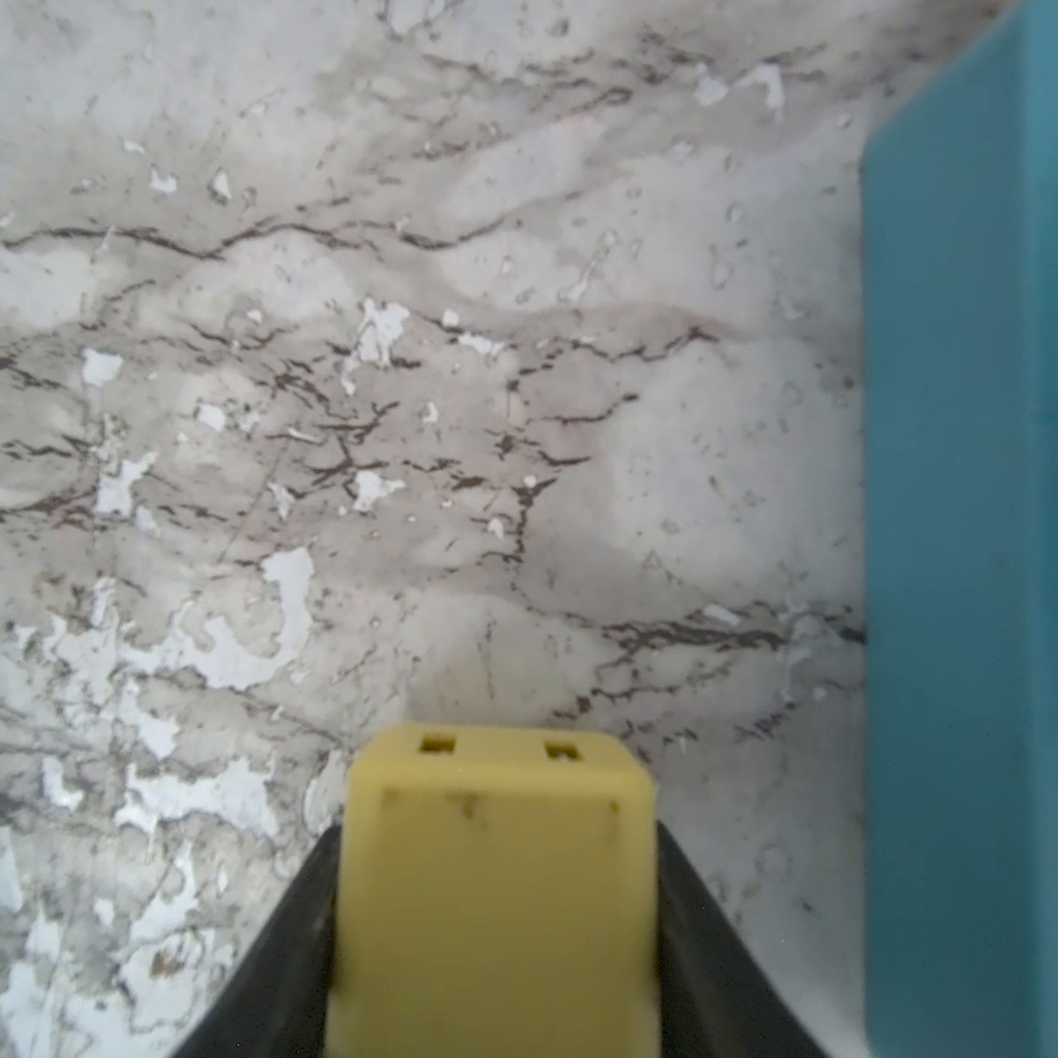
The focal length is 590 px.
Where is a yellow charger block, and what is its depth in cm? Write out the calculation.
Position in the image: (494, 942)
Endpoints: (338, 890), (656, 890)
Apparent span = 656 − 338 = 318 px
Real span ≈ 3.9 cm
Depth = focal length × real span / apparent span = 590 × 3.9 / 318 = 7.2 cm
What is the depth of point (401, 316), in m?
0.103
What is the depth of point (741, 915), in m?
0.104
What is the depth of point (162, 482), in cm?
10.2
